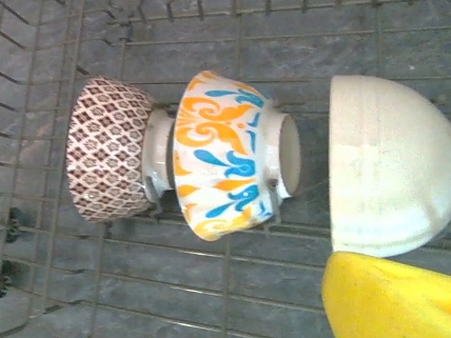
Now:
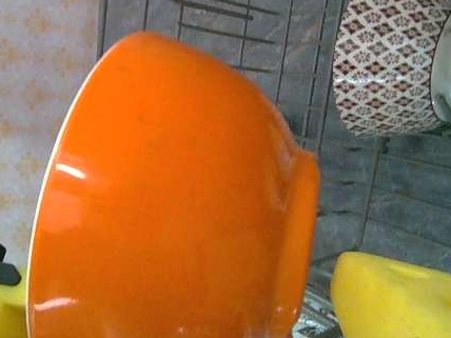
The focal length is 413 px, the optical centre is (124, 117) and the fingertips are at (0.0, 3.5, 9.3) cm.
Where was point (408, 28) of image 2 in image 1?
[123, 122]
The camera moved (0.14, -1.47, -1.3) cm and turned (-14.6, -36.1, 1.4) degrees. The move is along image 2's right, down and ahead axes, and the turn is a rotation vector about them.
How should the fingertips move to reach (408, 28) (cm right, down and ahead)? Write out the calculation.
Same point in image 1: (123, 122)
Lens distortion: small
Without the rotation = (123, 122) rotated by (14.6, 36.1, -1.4) degrees = (430, -5)
Disparity in y = -5 - 28 = -33 px
Pixels from centre = -5 - 117 = -122 px
Depth = (focal length * move down - pixels from centre * move ahead) / disparity = (413 * (-1.47) - (-122) * (-1.3)) / (-33) = (-607.11 - 158.6) / (-33) = -765.71 / (-33) = 23.2 cm
Right of the camera = (x - centre x) * depth / focal length = (408 - 124) * 23.2 / 413 = 16.0 cm
Down from the camera = (y - centre y) * depth / focal length = (28 - 117) * 23.2 / 413 = -5.0 cm
From the fingertips = (right, down, depth) - fingertips = (16.0, -5.0, 23.2) - (0.0, 3.5, 9.3) = (16.0, -8.5, 13.9) cm
Between the fingers? no
